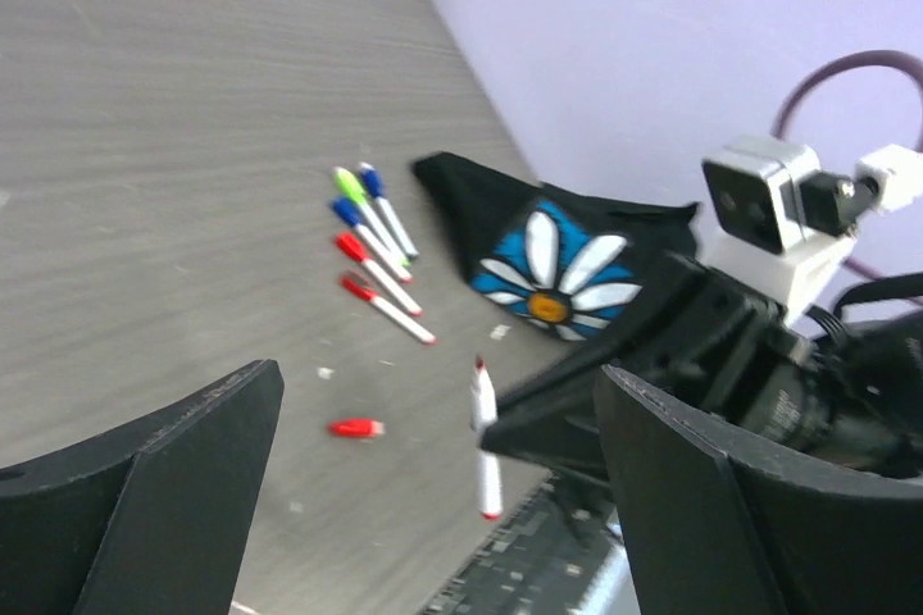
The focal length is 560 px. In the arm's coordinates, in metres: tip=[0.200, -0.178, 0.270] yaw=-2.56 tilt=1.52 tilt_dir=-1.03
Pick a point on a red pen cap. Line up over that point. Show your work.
Red pen cap: pixel (350, 246)
Spot straight below the gripper: (149, 549)
Error right in the picture ≈ 0.089 m
Error up in the picture ≈ 0.270 m
Picture right, in the arm's axes = (cos(yaw), sin(yaw)) = (cos(-2.56), sin(-2.56)) = (-0.836, -0.549)
Picture up, in the arm's axes = (-sin(yaw), cos(yaw)) = (0.549, -0.836)
Move = error right · picture right + error up · picture up = 0.089 · (-0.836, -0.549) + 0.270 · (0.549, -0.836) = (0.074, -0.275) m
Target = tip + move = (0.200, -0.178) + (0.074, -0.275) = (0.274, -0.453) m
Distance to move = √(0.074² + (-0.275)²) = 0.285 m
Lined up before moving (within 0.02 m)? 0.285 ≥ 0.02, so no
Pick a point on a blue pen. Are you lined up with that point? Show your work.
Blue pen: pixel (369, 178)
Spot straight below the gripper: (149, 549)
Error right in the picture ≈ 0.097 m
Error up in the picture ≈ 0.365 m
Picture right, in the arm's axes = (cos(yaw), sin(yaw)) = (cos(-2.56), sin(-2.56)) = (-0.836, -0.549)
Picture up, in the arm's axes = (-sin(yaw), cos(yaw)) = (0.549, -0.836)
Move = error right · picture right + error up · picture up = 0.097 · (-0.836, -0.549) + 0.365 · (0.549, -0.836) = (0.119, -0.358) m
Target = tip + move = (0.200, -0.178) + (0.119, -0.358) = (0.319, -0.536) m
Distance to move = √(0.119² + (-0.358)²) = 0.377 m
Lined up (within 0.02 m)? 0.377 ≥ 0.02, so no
